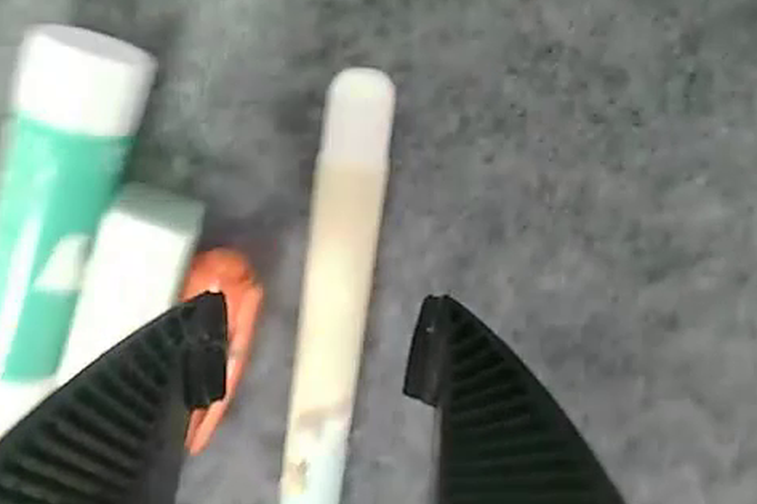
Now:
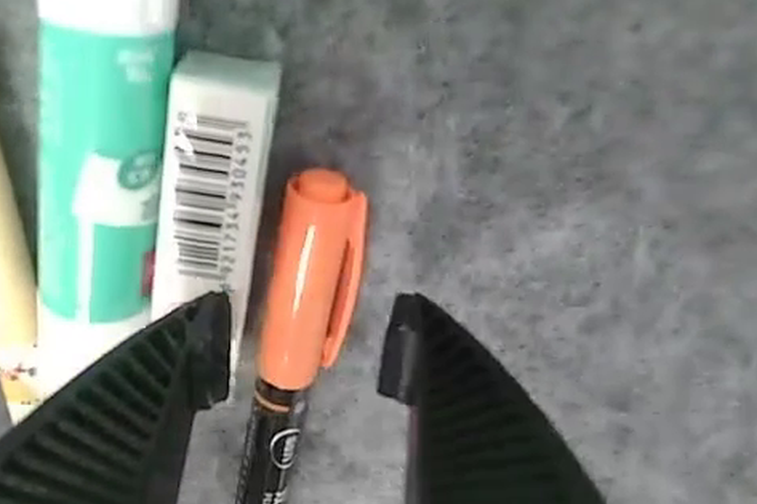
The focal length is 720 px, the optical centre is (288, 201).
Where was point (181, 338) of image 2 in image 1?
on the gripper
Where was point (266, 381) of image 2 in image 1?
hidden
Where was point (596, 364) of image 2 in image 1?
hidden
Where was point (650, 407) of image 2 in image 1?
out of view
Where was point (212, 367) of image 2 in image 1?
on the gripper
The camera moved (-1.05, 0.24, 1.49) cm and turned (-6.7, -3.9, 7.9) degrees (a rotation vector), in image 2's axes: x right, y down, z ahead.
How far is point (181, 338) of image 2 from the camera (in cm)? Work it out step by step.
In image 1: it moves with the camera, so can't triangulate
Depth by eye ~ 11.5 cm
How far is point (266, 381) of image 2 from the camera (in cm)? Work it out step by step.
In image 1: hidden, so can't triangulate
Depth by eye ~ 13.9 cm
